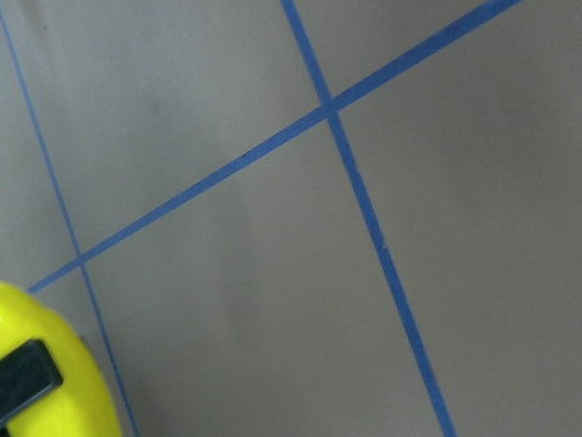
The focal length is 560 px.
* **point 566,151 range from camera:** 30.6 centimeters
* **point 33,43 vs point 303,58 closest:** point 303,58
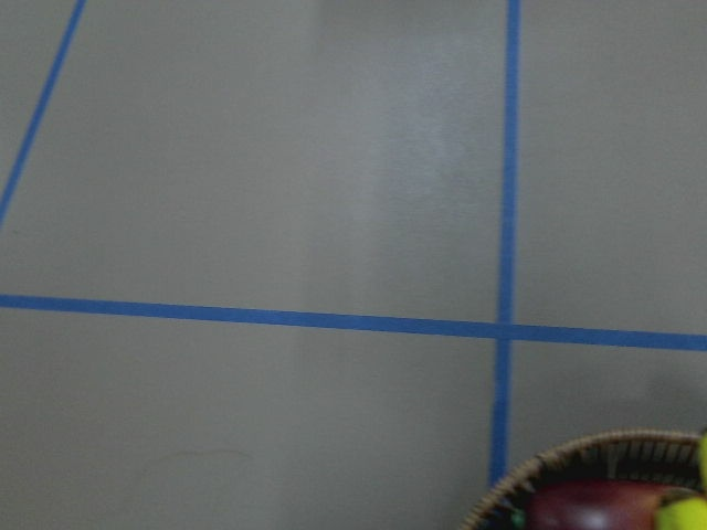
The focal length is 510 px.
* **point 220,264 range from camera:** 38.0 centimeters
* **point 259,231 vs point 571,366 closest:** point 571,366
